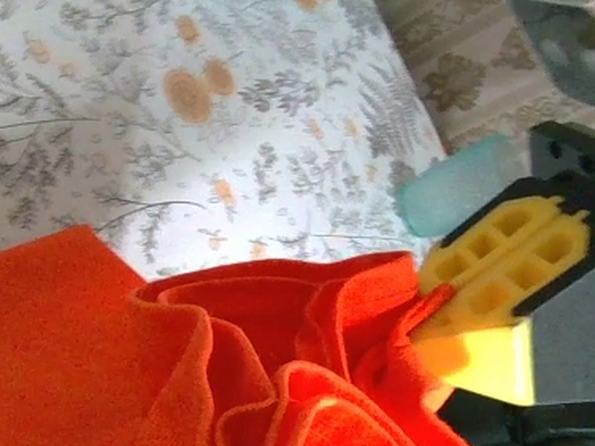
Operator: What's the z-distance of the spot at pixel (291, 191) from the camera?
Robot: About 47.4 cm
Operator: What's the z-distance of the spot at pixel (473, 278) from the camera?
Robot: About 19.7 cm
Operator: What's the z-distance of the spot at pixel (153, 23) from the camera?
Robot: About 41.7 cm
